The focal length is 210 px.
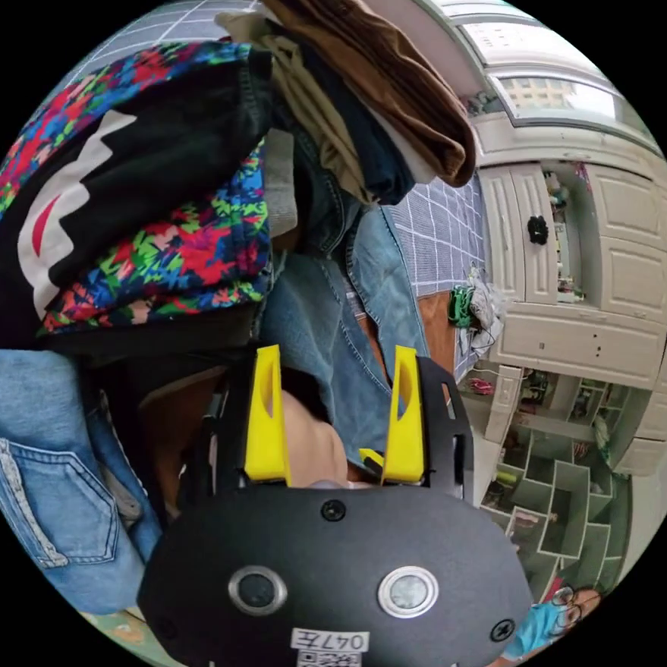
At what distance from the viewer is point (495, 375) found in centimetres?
197.5

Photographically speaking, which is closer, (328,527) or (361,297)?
(328,527)

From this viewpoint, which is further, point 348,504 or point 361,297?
point 361,297

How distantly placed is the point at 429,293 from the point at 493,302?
1275 millimetres

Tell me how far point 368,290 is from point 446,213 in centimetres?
101.1

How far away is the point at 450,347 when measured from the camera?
1.316 m

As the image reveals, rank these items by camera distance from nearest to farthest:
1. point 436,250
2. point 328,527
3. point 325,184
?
1. point 328,527
2. point 325,184
3. point 436,250

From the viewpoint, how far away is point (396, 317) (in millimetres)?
772

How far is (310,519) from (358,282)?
23.41 inches

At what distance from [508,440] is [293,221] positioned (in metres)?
3.880

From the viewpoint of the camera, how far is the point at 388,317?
72.3 centimetres

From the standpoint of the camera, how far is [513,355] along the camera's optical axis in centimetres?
180.9

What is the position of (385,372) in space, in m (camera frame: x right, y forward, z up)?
(0.189, 0.746, -0.138)

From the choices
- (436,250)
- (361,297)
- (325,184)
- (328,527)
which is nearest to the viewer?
(328,527)

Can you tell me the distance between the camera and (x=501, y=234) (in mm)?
1659

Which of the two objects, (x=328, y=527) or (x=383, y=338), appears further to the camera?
(x=383, y=338)

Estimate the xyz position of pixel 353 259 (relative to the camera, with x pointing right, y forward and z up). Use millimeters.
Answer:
(54, 574, 204)

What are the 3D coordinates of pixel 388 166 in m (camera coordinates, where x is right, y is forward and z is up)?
(0.071, 0.228, 0.221)

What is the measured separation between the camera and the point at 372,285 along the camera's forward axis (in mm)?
643

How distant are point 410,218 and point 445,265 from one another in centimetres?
46.2

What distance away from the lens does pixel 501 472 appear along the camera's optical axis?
1852 mm

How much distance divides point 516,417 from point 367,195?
3675 millimetres

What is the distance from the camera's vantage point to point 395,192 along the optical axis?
260mm
